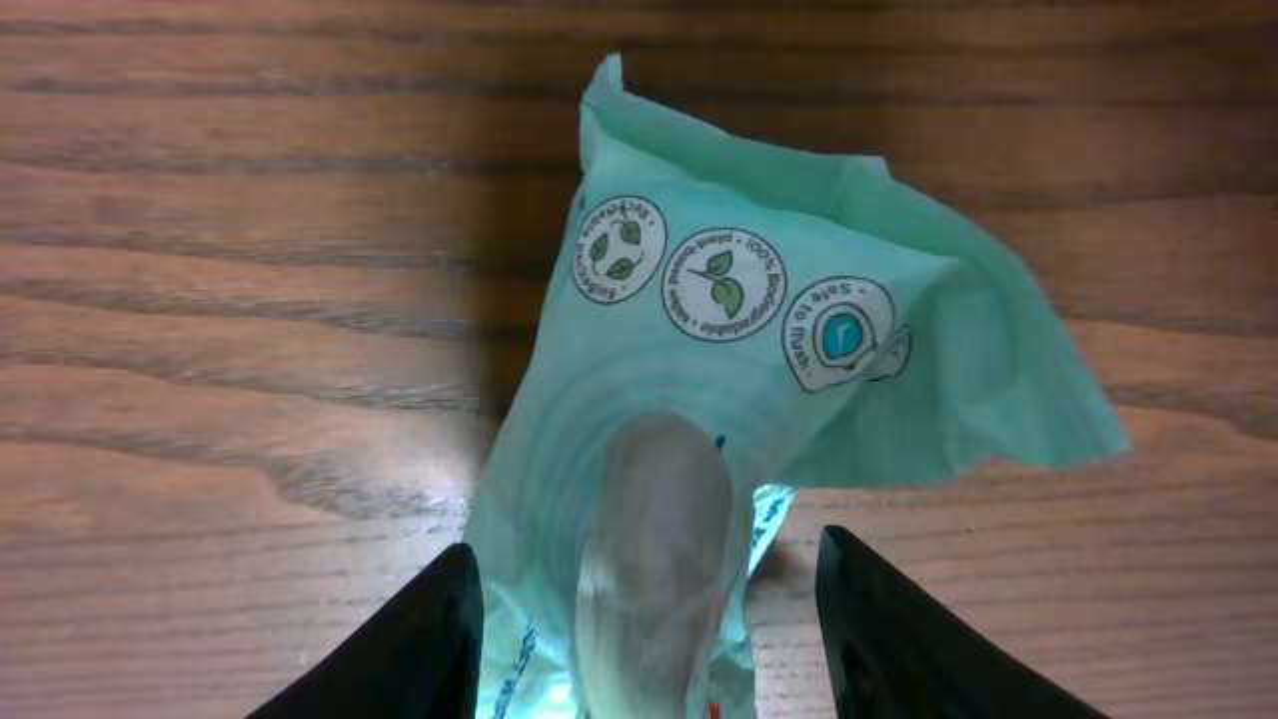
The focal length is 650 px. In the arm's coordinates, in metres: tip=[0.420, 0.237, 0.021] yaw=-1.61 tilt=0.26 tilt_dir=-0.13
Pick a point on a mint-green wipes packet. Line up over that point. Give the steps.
Mint-green wipes packet: pixel (801, 338)
Going straight down, the gripper lands at: (631, 594)
Error right in the picture ≈ 0.019 m
Error up in the picture ≈ 0.040 m
Picture right, in the arm's axes = (cos(yaw), sin(yaw)) = (cos(-1.61), sin(-1.61)) = (-0.039, -0.999)
Picture up, in the arm's axes = (-sin(yaw), cos(yaw)) = (0.999, -0.039)
Move = error right × picture right + error up × picture up = 0.019 × (-0.039, -0.999) + 0.040 × (0.999, -0.039) = (0.039, -0.021) m
Goal = tip + move = (0.420, 0.237) + (0.039, -0.021) = (0.459, 0.216) m
Length of the move = √(0.039² + (-0.021)²) = 0.044 m
Lined up to begin with (within 0.02 m)? 0.044 ≥ 0.02, so no
